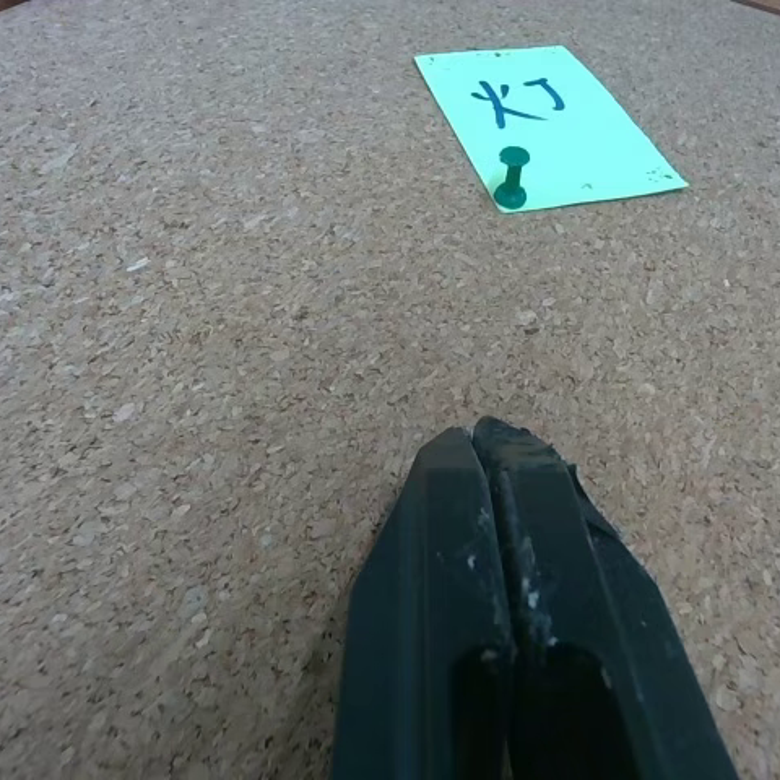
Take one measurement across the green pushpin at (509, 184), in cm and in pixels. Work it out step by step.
True size ≈ 1.3 cm
Edge pixels: (508, 209), (513, 147)
Apparent size = √((513 - 508)² + (209 - 147)²) = 62 px
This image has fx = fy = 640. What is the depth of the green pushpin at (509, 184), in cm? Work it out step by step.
Depth = focal length × true size / apparent size = 640 × 1.3 / 62 = 13.4 cm
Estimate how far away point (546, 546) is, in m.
0.066
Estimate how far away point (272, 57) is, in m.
0.179
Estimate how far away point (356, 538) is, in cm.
9.6
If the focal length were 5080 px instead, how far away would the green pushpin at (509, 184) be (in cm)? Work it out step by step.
Depth = focal length × true size / apparent size = 5080 × 1.3 / 62 = 106.5 cm
